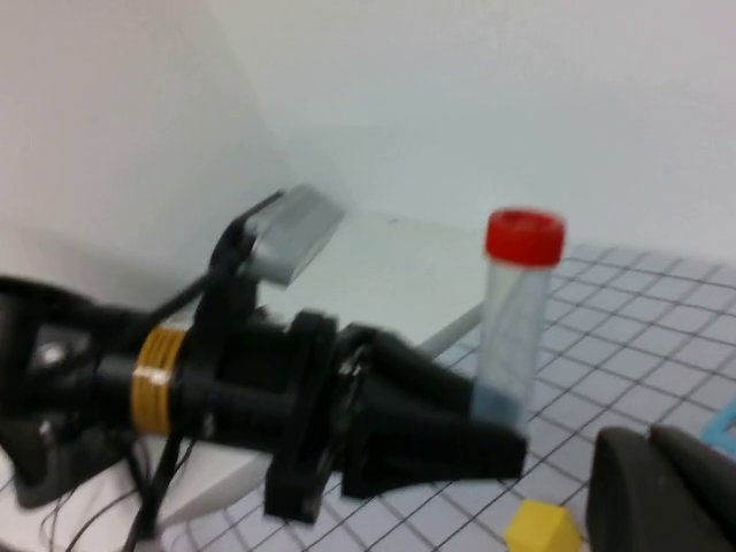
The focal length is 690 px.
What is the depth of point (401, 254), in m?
1.079
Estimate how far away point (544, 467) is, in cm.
56.2
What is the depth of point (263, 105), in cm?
141.6
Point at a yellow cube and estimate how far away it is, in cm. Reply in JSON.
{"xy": [542, 526], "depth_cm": 47.6}
